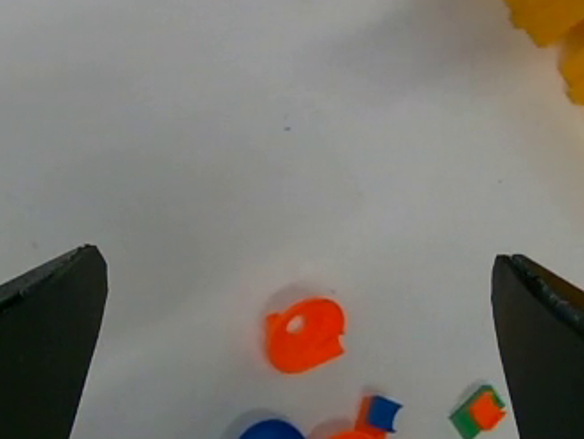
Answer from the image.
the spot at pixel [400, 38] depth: 19 inches
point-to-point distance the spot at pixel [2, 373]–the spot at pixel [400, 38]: 16 inches
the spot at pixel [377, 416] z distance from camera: 15 inches
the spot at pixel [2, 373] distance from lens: 4 inches
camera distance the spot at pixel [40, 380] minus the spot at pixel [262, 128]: -12 inches
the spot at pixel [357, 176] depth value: 17 inches
